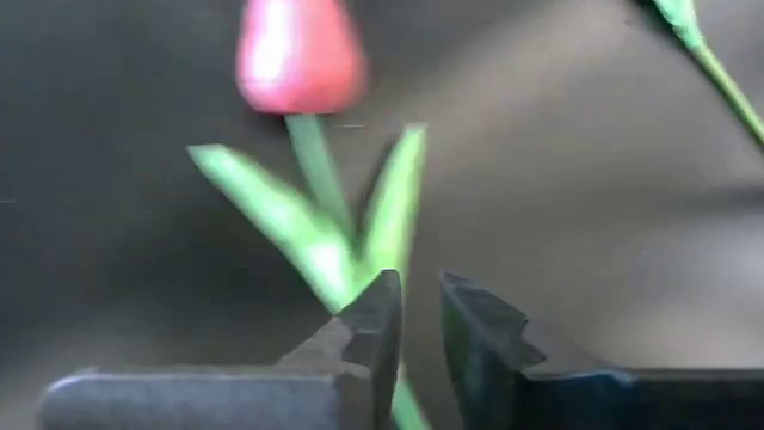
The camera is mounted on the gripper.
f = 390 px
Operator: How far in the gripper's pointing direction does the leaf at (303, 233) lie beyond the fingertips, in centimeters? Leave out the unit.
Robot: 4.4
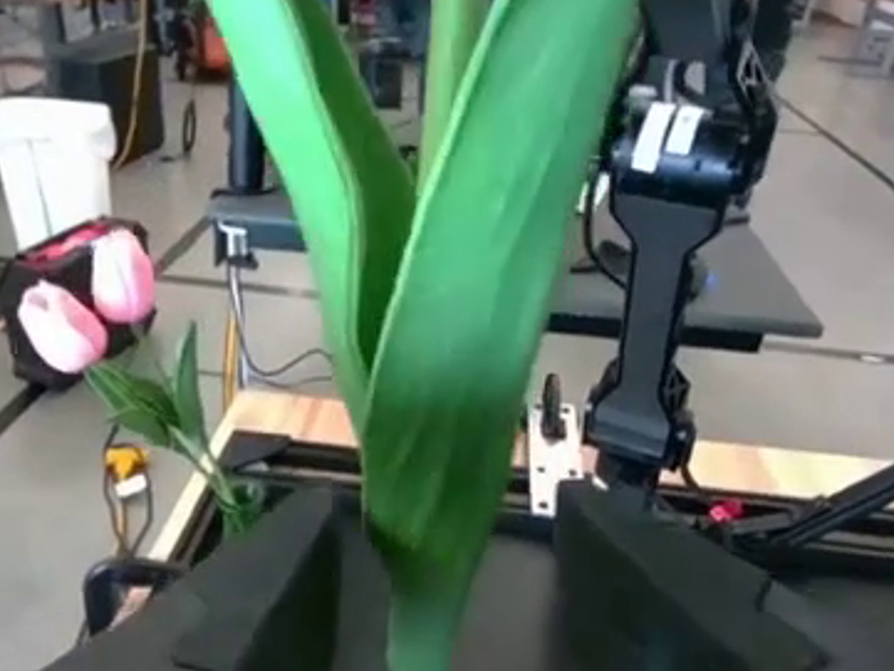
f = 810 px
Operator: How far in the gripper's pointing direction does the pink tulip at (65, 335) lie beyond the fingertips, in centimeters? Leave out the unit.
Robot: 28.3
